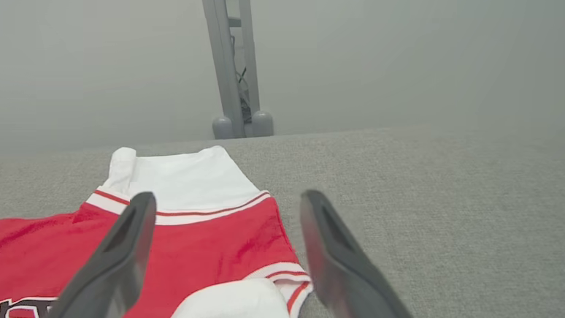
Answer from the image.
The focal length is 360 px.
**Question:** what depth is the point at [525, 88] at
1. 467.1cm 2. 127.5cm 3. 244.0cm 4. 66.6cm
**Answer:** 4

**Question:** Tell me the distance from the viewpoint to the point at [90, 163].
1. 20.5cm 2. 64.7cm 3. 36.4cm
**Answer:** 3

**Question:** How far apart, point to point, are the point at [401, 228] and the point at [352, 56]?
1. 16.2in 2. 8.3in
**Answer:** 1

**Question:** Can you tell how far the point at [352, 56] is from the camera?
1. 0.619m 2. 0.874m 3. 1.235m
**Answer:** 1

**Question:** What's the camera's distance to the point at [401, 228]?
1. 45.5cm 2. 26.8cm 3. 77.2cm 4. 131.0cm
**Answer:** 2

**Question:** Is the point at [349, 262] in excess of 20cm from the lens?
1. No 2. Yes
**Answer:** 1

